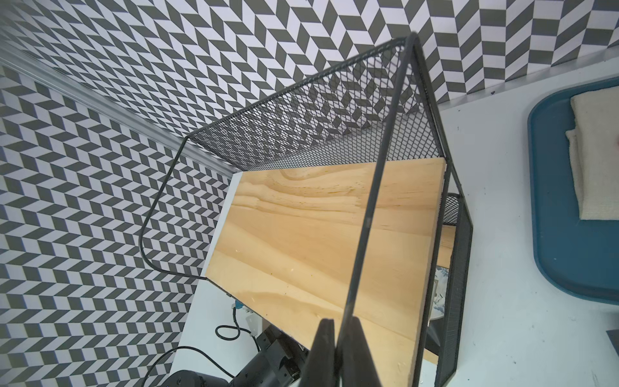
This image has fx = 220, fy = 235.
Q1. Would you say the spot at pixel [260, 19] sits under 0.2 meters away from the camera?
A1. no

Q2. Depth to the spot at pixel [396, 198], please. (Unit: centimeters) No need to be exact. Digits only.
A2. 17

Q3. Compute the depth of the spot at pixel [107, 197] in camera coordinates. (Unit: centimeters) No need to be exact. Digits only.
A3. 56

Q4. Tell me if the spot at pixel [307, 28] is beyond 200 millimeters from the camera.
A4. yes

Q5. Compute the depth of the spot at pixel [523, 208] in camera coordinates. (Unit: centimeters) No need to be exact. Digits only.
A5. 27

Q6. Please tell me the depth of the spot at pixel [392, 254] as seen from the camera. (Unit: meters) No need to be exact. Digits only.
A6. 0.15

